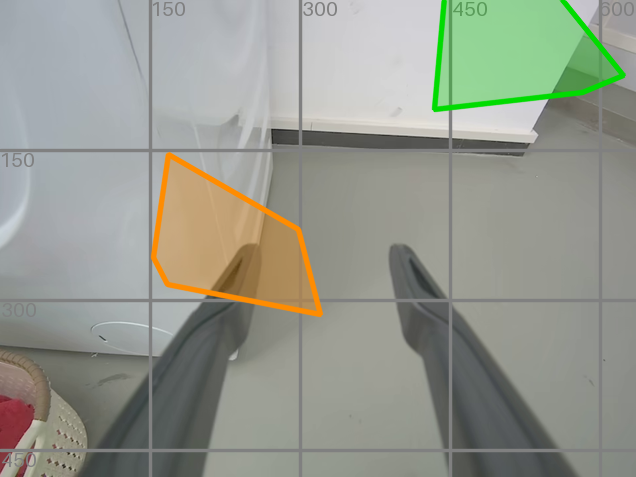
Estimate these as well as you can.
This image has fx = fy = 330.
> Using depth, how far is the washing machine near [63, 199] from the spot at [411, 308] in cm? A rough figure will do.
26cm
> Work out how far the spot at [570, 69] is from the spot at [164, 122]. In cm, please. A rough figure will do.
157cm
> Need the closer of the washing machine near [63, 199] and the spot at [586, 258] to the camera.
the washing machine near [63, 199]
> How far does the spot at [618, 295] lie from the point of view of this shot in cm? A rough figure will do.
61cm
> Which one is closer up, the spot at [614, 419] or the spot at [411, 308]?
the spot at [411, 308]
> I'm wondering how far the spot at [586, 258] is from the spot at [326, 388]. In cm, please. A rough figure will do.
61cm
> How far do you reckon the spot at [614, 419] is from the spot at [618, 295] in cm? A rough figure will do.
26cm
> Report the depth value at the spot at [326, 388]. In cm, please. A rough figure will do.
48cm
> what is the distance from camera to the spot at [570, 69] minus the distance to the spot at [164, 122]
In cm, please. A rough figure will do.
100cm
